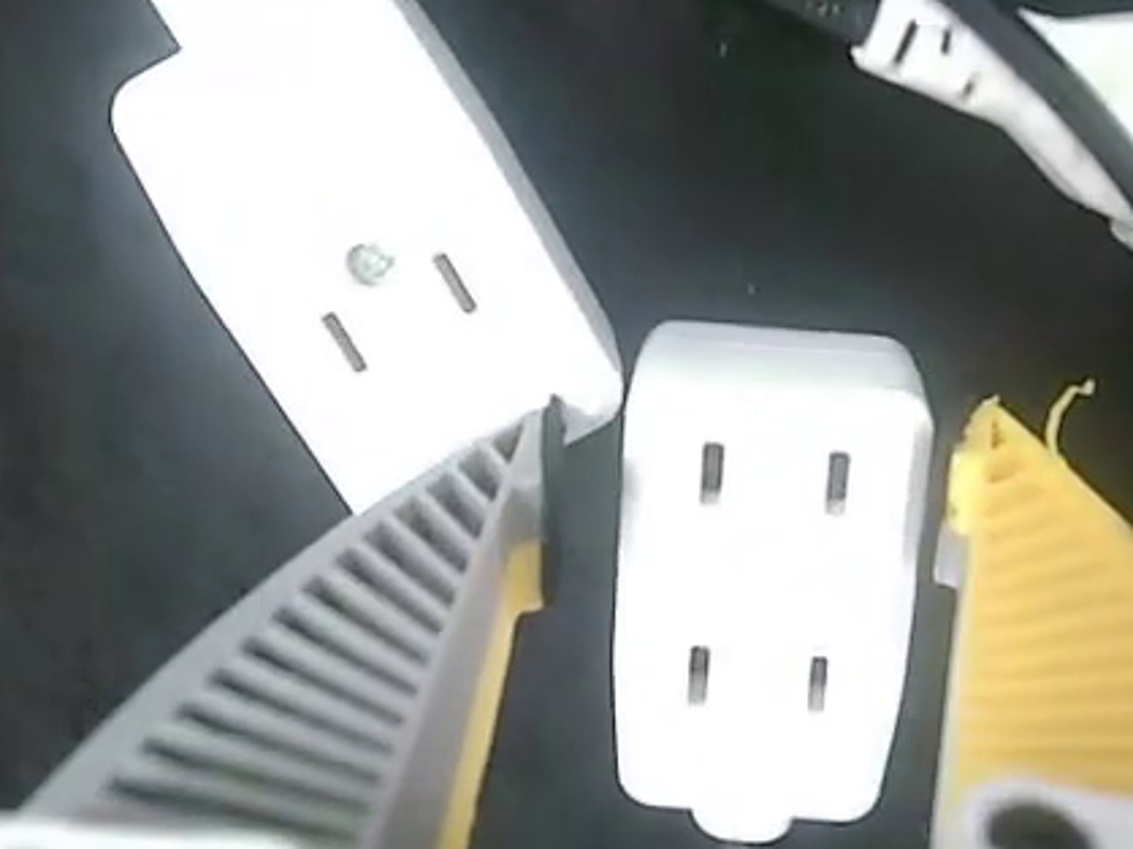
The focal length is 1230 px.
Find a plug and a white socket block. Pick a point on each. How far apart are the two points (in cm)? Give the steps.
Plug: pixel (353, 215), depth: about 11.6 cm
White socket block: pixel (773, 454), depth: about 11.7 cm
Difference in the image plane: about 4.6 cm
Depth difference = 11.7 - 11.6 = 0.1 cm
Distance = sqrt(difference in the image plane^2 + depth difference^2) = sqrt(4.6^2 + 0.1^2) = 4.6 cm
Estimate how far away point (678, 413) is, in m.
0.118
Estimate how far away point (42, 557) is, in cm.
14.3
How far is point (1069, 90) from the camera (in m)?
0.111
